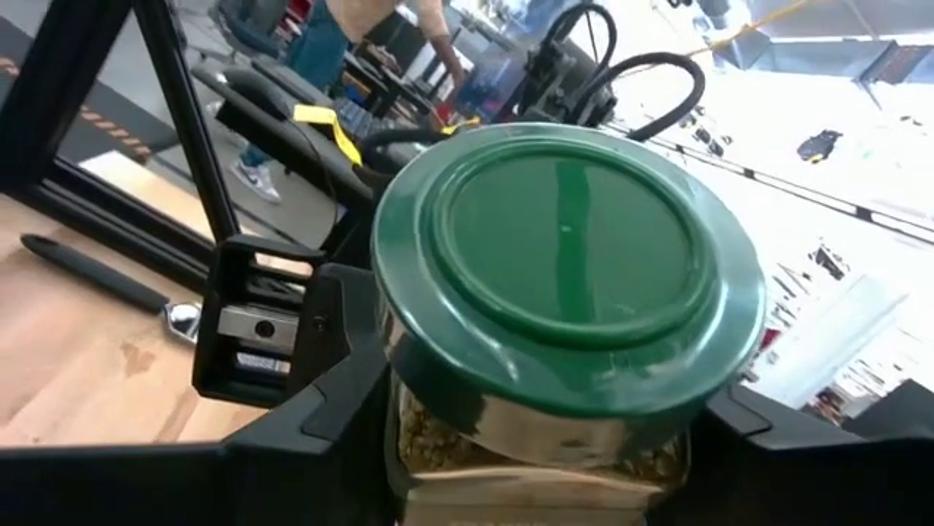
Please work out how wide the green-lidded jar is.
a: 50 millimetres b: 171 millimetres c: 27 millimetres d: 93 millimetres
a
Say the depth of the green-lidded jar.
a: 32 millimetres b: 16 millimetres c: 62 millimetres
c
